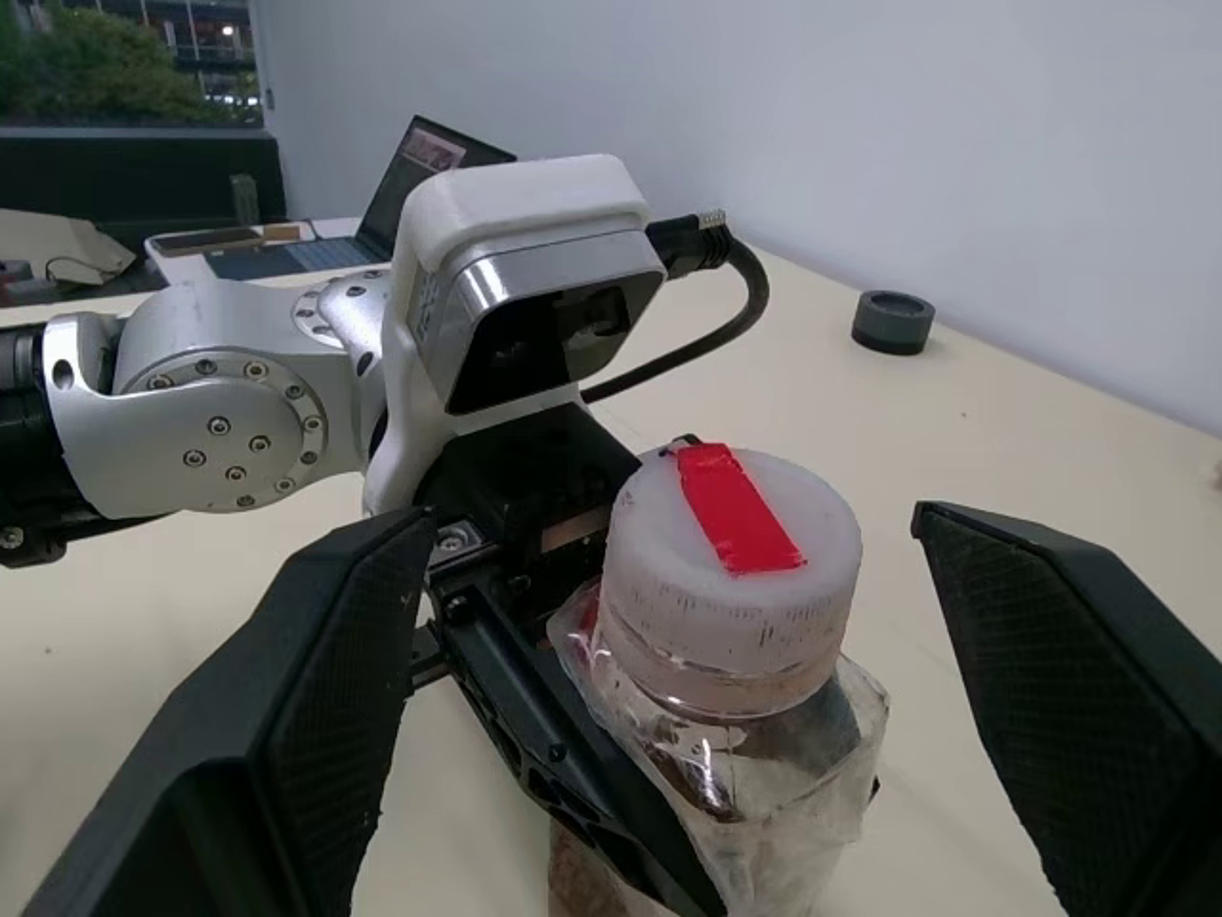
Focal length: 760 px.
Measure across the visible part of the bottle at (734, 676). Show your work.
Physical size ~ 4.4 cm
Opposite edges: (629, 751), (854, 593)
Size in pixels = sqrt((854 - 629)**2 + (751 - 593)**2) = 275 px
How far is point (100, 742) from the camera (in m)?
0.27
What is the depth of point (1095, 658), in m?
0.07
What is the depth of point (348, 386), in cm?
22.7
